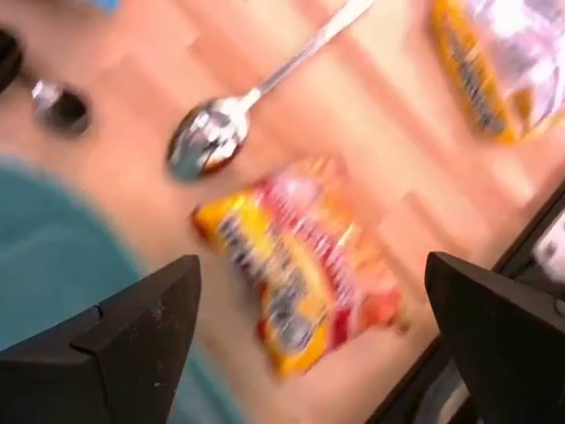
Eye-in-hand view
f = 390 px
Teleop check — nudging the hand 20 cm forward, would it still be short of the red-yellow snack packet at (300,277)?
no

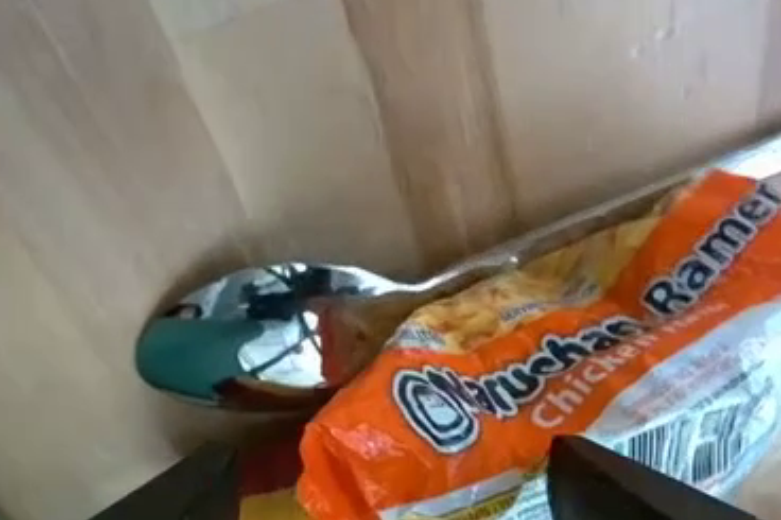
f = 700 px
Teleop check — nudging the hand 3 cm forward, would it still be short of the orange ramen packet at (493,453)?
no

